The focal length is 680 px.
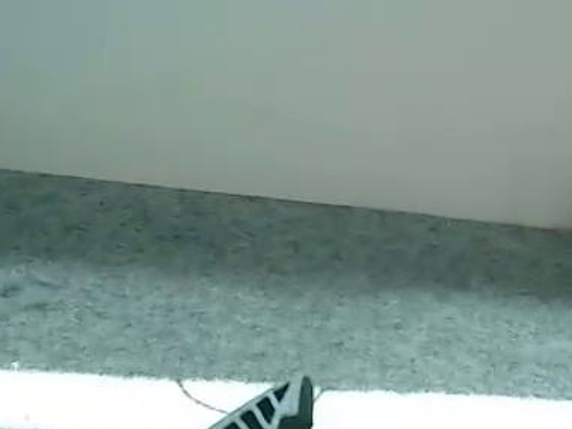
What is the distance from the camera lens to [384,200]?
53.5 cm

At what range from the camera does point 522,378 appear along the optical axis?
376 mm

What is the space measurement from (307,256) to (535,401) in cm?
17.7

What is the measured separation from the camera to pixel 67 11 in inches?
17.96

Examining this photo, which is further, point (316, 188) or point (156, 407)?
point (316, 188)

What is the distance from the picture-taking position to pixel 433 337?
40.0 cm

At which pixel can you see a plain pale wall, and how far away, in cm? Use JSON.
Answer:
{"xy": [320, 55], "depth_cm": 47.3}

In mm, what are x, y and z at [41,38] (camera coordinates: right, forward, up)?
(-153, 465, 110)

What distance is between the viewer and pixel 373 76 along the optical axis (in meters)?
0.481

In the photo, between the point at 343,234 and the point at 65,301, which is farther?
the point at 343,234

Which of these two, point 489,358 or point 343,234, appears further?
point 343,234

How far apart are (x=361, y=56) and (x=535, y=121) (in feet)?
0.469

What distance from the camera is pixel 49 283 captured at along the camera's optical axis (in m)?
0.410

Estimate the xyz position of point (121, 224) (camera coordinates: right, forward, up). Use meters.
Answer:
(-0.108, 0.470, -0.007)

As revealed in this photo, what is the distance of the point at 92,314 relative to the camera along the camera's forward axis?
1.284ft

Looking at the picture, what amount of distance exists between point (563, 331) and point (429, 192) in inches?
6.38

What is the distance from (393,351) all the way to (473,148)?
0.652 feet

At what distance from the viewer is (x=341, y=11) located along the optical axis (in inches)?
18.03
